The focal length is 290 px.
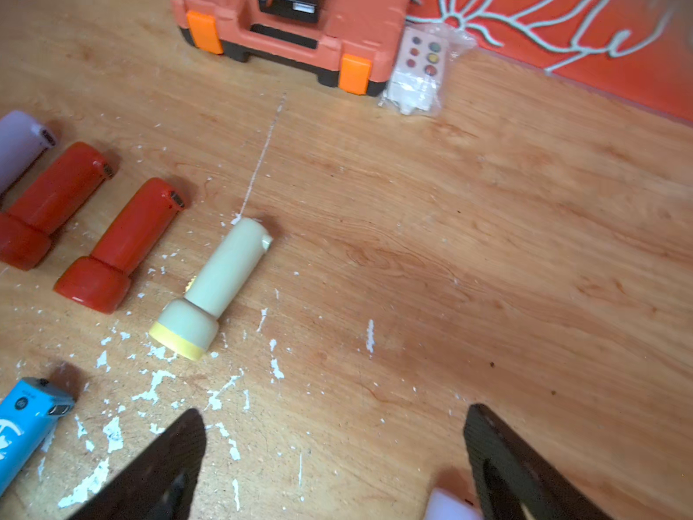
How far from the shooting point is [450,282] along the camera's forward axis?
31.1 cm

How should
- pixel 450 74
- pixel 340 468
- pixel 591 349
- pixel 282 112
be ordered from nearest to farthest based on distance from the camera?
pixel 340 468
pixel 591 349
pixel 282 112
pixel 450 74

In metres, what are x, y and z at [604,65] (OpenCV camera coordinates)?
(0.371, -0.261, 0.431)

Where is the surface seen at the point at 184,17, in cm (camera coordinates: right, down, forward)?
(-19.1, -26.6, 33.4)

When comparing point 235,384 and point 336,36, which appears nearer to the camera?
point 235,384

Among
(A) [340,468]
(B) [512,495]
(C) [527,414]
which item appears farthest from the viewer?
(C) [527,414]

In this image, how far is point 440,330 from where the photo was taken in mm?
294

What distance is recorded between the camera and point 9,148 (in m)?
0.28

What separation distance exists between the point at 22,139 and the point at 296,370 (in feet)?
1.14

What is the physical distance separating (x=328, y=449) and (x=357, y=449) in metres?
0.03

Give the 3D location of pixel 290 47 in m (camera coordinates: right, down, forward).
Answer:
(-0.066, -0.234, 0.340)

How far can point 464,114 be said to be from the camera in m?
0.39

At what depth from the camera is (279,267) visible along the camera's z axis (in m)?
0.30

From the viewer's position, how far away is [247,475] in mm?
239

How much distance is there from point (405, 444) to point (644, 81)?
22.32 inches

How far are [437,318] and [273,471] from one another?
0.631 ft

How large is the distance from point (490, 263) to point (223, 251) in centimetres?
27.3

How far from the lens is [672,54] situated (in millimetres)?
400

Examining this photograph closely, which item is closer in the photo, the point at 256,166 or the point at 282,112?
the point at 256,166

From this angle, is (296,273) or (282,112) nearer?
(296,273)

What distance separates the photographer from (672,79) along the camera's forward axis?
420 mm

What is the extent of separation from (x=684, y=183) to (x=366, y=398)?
47.7cm

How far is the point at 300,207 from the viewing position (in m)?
0.32
